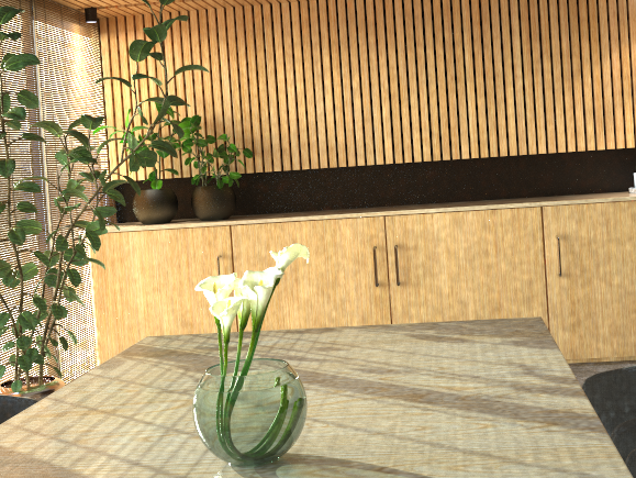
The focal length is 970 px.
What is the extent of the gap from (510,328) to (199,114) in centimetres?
486

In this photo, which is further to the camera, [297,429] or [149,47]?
[149,47]

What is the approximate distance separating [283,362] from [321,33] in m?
5.98

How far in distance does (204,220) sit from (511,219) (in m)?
2.49

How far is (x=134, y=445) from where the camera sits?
2.76m

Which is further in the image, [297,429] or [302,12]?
[302,12]

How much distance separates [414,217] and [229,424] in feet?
17.5

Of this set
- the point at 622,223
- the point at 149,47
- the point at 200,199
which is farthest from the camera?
the point at 200,199

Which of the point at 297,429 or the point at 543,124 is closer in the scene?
the point at 297,429

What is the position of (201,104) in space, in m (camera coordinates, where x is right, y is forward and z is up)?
(-1.00, 8.38, 1.15)

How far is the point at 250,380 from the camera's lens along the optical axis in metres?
2.42

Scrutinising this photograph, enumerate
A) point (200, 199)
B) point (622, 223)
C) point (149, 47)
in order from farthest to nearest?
1. point (200, 199)
2. point (622, 223)
3. point (149, 47)

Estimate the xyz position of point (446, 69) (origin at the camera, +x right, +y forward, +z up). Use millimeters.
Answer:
(1104, 8270, 1452)

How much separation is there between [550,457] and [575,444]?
0.12 meters

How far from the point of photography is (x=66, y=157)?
6.98 m

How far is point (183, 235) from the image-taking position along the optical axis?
7.87 m

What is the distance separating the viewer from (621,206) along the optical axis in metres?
7.39

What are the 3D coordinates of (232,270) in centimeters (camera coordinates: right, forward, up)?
(-68, 784, -25)

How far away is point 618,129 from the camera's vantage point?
7.93 meters

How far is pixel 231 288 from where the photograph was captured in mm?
2538

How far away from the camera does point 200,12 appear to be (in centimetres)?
831

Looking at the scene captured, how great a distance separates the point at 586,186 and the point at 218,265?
3.17 meters

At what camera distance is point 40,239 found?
23.2 ft
